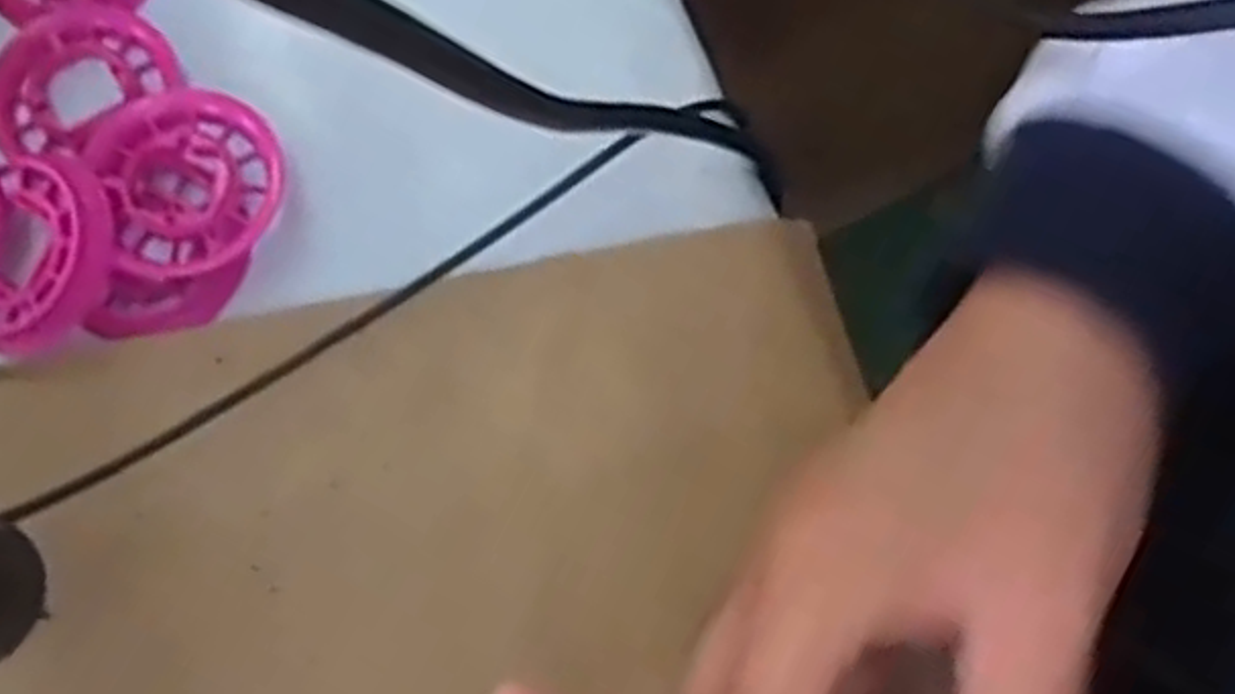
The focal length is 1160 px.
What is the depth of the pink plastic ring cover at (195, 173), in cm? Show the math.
Opposite edges: (80, 156), (284, 156)
Physical size ≈ 5.7 cm
Size in pixels = 284 - 80 = 204 px
Distance from the camera = focal length · physical size / size in pixels = 1160 · 5.7 / 204 = 32.4 cm
